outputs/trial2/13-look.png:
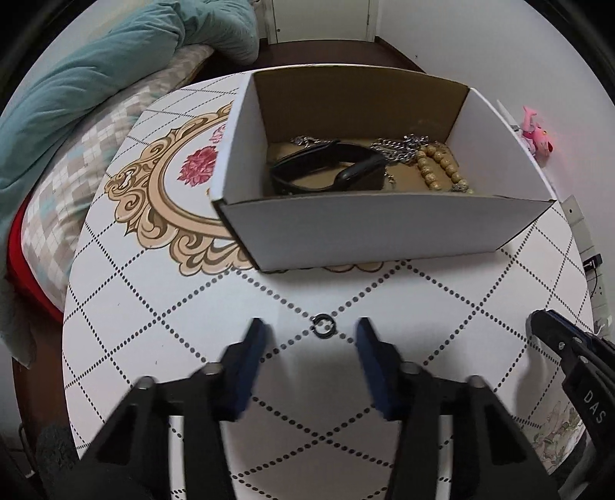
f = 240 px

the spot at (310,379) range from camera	12 cm.
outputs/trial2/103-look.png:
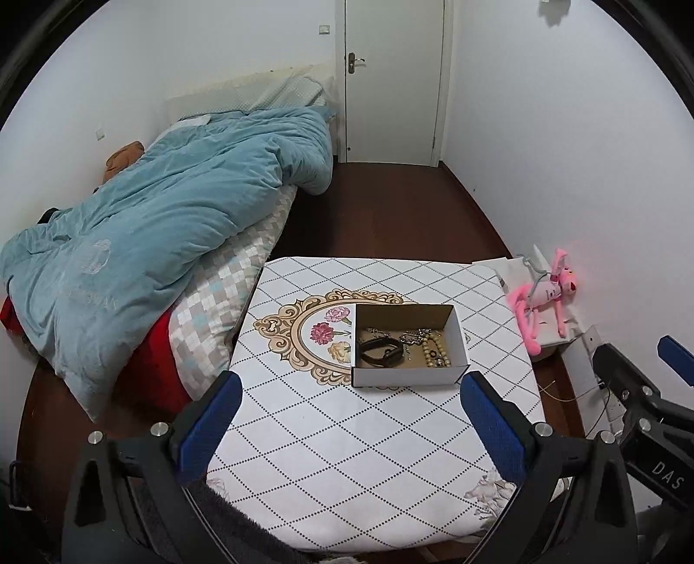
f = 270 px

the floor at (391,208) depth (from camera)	168 cm.
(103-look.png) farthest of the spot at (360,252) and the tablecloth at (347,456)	The spot at (360,252).
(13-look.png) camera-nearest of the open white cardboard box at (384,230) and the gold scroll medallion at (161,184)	The open white cardboard box.
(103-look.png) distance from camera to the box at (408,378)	38 cm.
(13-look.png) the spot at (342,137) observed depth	18 cm.
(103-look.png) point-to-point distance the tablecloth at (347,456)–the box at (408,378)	15 cm.
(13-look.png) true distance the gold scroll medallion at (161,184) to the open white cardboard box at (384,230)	19 cm.
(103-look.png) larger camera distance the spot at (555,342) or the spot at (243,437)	The spot at (555,342).
